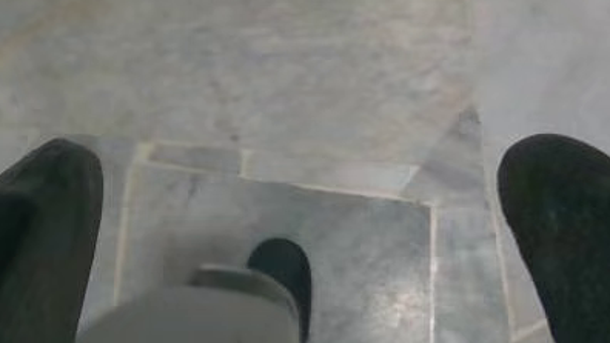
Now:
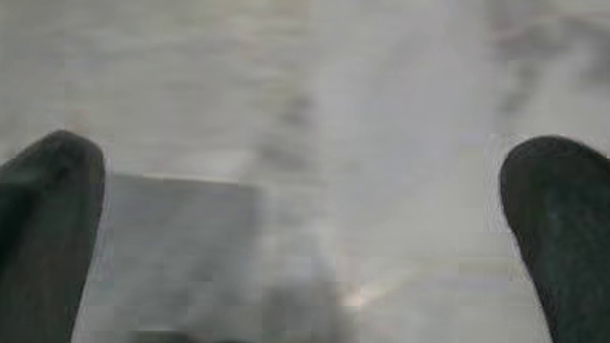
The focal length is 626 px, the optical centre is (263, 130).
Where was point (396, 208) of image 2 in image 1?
hidden
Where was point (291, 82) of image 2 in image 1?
[457, 96]
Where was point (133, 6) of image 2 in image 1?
[282, 5]
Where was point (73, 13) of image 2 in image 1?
[218, 8]
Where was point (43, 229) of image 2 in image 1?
on the gripper
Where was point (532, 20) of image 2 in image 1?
out of view
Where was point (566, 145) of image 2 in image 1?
on the gripper
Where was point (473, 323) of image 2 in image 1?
out of view
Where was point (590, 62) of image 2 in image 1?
out of view
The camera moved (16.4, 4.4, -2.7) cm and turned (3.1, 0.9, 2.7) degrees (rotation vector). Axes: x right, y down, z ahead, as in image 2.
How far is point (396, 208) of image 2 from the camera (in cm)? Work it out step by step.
Same point in image 1: hidden, so can't triangulate
Estimated depth ≈ 64.2 cm
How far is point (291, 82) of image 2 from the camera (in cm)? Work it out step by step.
Same point in image 1: (457, 96)
Lens distortion: small
Corrected for the turn = (457, 96) rotated by (-3.1, -0.9, -2.7) degrees = (445, 121)
Shift in x = 445 − 291 = 154 px
Pixels from centre = 445 − 263 = 182 px
Depth = (focal length × move right − pixels from centre × move ahead) ÷ shift = (626 × 16.4 − 182 × (-2.7)) ÷ 154 = (10266.4 − (-491.4)) ÷ 154 = 10757.8 ÷ 154 = 69.9 cm
